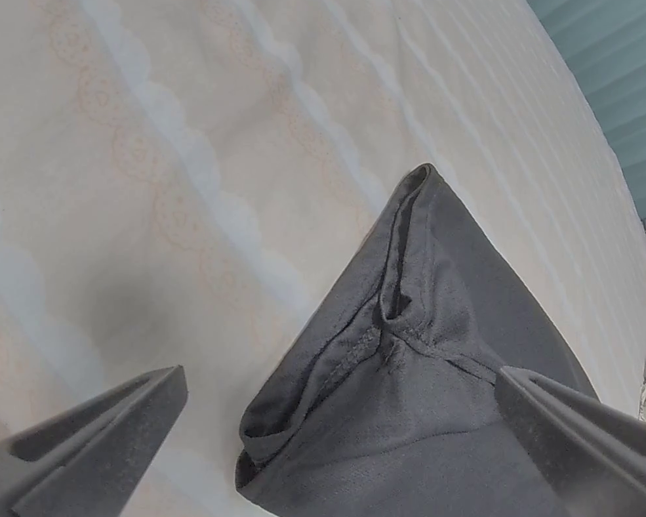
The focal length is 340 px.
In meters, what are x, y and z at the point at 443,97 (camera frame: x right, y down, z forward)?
(0.104, -0.137, 0.261)

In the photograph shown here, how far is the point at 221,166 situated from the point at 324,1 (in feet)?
0.53

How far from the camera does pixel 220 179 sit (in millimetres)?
132

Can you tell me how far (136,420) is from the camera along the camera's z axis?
0.237ft

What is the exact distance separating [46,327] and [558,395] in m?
0.14

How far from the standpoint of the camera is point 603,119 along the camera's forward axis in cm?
118.6

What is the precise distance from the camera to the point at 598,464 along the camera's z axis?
0.05 m

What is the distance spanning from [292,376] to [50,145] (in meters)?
0.12

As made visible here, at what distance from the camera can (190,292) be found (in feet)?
0.39

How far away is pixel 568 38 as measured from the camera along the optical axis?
1055 mm

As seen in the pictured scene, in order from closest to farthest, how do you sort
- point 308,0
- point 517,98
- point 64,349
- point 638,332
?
1. point 64,349
2. point 308,0
3. point 517,98
4. point 638,332

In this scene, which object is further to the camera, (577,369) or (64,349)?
(577,369)

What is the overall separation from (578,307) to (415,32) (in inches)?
14.23

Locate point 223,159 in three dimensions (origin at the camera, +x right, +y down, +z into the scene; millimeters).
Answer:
(-42, -40, 135)

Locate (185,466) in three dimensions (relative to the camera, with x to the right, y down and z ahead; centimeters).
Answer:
(-4.7, 7.2, 10.5)

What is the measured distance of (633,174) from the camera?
49.39 inches

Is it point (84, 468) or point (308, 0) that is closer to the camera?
point (84, 468)

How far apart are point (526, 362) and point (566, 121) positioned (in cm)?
61.8

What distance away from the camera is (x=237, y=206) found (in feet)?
0.44

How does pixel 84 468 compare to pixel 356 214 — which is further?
pixel 356 214

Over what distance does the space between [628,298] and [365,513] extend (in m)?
0.77

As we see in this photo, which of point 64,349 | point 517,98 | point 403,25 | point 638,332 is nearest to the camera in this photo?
point 64,349

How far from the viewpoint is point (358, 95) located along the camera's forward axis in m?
0.19
